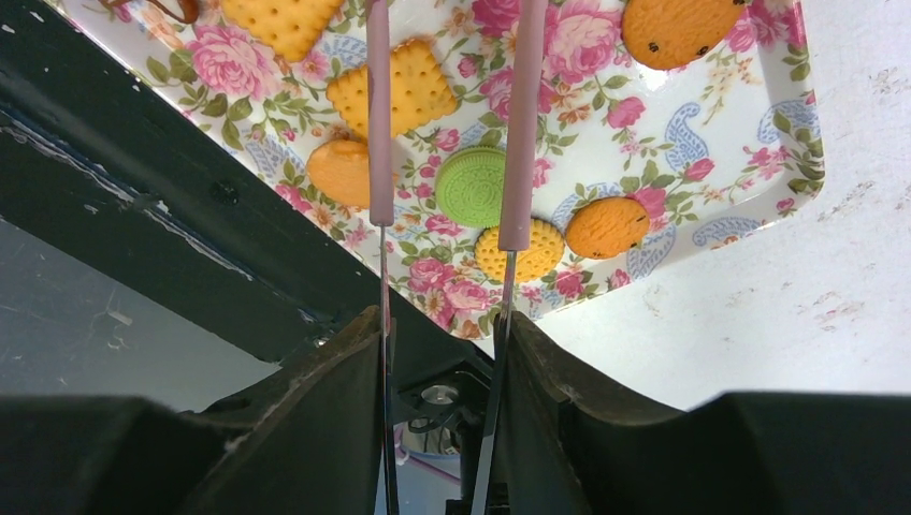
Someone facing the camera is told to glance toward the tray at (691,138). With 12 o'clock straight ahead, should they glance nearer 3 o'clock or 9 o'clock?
9 o'clock.

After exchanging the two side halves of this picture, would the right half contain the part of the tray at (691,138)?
No.

